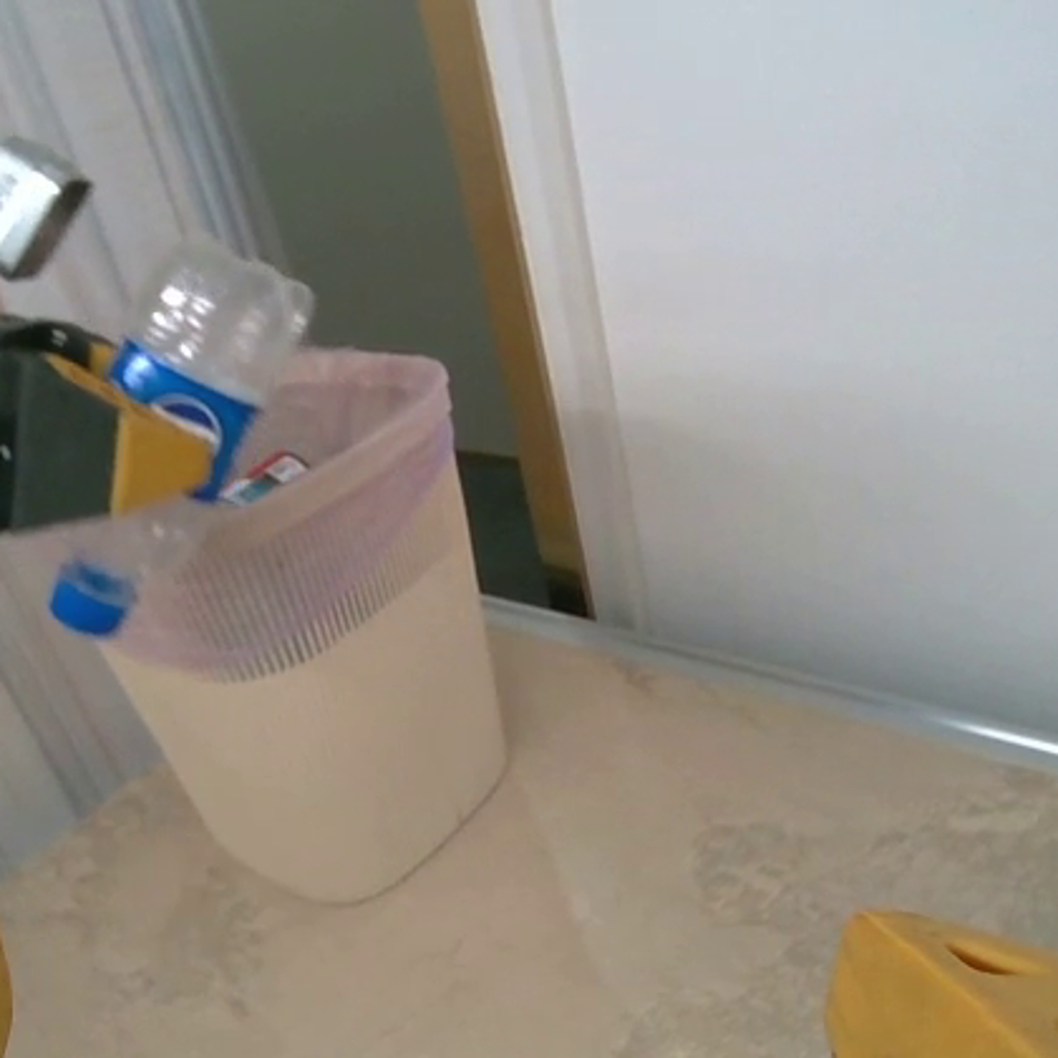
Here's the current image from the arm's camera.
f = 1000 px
- the blue cap width estimate: 0.033 m
- distance between the blue cap at (89, 598) and the bin at (341, 719): 0.203 m
- the bin distance from viewpoint: 0.590 m
- the blue cap camera range: 0.427 m
